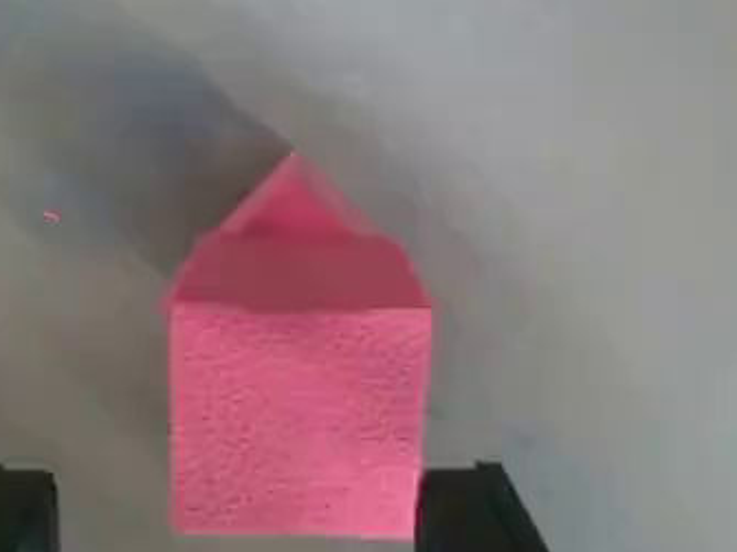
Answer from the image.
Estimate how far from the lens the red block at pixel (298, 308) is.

That's 7.6 in.

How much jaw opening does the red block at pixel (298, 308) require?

Around 2.3 in, I'd say.

